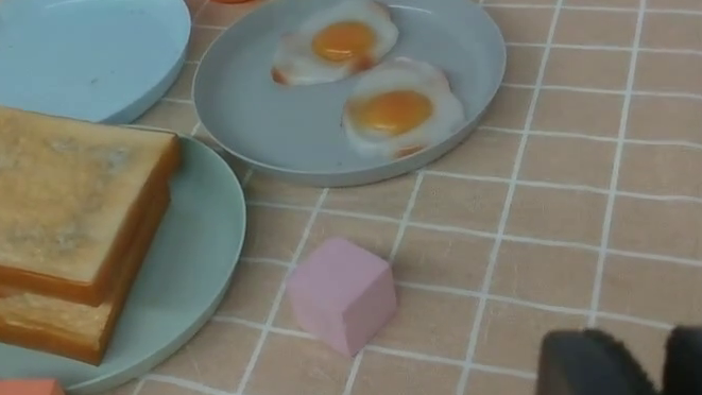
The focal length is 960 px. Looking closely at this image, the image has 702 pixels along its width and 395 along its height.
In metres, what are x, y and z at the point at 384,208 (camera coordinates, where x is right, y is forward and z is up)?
(0.018, 0.513, -0.006)

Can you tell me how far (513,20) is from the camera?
0.617 meters

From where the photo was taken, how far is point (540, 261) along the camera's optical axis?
0.476m

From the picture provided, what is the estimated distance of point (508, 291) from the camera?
0.466 m

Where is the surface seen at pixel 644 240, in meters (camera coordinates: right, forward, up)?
(0.138, 0.479, -0.020)

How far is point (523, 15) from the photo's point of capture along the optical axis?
61.9 centimetres

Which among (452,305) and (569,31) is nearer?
(452,305)

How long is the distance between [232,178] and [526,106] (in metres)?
0.172

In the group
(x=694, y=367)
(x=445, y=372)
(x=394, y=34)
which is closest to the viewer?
(x=694, y=367)

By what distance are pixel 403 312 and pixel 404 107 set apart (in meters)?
0.141

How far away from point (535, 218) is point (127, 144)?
215 millimetres

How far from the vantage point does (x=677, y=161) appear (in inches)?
20.17

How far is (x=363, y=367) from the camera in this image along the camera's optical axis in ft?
1.456

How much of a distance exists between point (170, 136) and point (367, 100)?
12.2cm

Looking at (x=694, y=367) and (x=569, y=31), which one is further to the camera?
(x=569, y=31)

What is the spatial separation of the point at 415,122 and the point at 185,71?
17.1 centimetres

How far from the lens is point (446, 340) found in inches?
17.69

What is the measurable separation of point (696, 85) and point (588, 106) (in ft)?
0.192

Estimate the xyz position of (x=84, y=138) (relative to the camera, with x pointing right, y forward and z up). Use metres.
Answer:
(-0.144, 0.511, 0.032)

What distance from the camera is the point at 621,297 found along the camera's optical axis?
45.6 centimetres

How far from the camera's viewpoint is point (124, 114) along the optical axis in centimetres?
58.9

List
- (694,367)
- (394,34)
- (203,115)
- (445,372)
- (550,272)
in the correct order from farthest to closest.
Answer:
(394,34) → (203,115) → (550,272) → (445,372) → (694,367)
